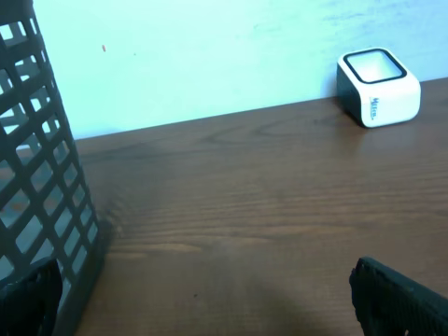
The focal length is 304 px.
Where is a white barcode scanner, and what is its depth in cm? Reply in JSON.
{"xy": [378, 86], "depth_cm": 44.4}
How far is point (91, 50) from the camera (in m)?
0.532
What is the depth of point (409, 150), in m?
0.401
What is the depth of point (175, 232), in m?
0.354
